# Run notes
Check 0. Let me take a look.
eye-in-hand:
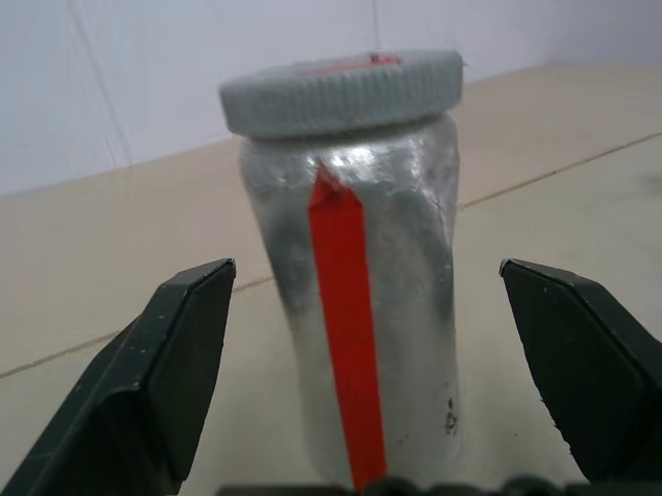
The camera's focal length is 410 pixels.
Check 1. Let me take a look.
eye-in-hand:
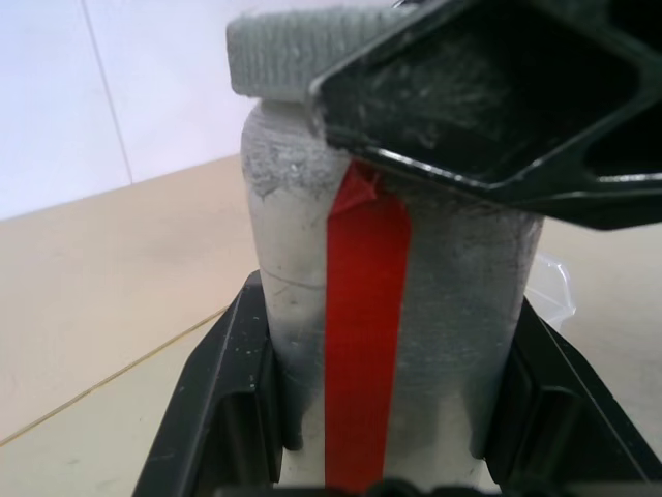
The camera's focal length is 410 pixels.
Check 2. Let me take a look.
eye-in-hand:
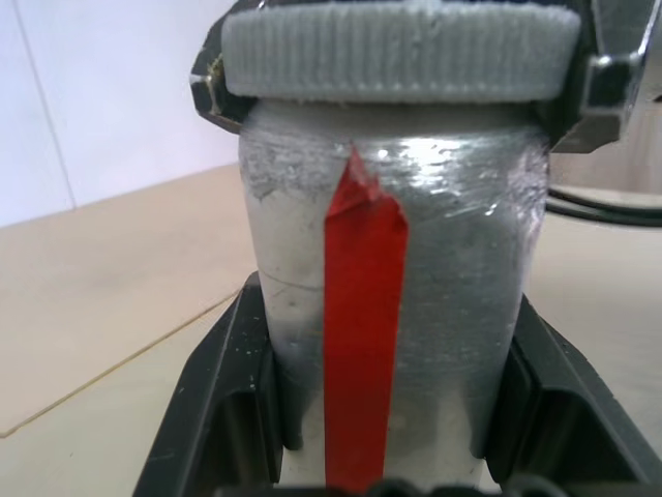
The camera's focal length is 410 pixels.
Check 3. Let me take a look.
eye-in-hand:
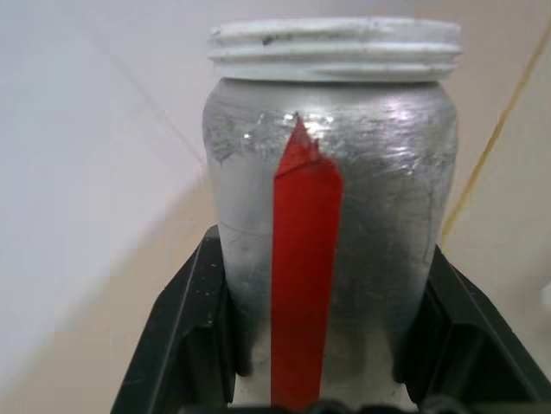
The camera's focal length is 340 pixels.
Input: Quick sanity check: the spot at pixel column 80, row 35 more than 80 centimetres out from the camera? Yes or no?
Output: No.
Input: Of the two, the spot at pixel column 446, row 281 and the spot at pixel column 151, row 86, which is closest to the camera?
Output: The nearer one is the spot at pixel column 446, row 281.
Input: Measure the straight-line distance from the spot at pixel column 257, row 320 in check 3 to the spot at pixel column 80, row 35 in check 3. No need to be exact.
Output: Roughly 50 centimetres.
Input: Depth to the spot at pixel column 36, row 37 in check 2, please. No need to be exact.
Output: Looks like 52 centimetres.
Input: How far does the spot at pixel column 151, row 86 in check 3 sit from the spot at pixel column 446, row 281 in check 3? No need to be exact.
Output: Around 51 centimetres, point to point.
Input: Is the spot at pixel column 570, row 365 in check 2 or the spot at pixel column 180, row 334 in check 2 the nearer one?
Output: The spot at pixel column 570, row 365 in check 2 is nearer the lens.
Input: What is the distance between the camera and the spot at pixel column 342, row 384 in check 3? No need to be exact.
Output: That's 7 centimetres.
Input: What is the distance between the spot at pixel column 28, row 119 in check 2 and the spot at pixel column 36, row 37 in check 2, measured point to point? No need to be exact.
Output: About 11 centimetres, straight-line.
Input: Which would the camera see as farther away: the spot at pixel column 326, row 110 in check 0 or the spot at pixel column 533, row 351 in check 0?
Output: I'd go with the spot at pixel column 533, row 351 in check 0.
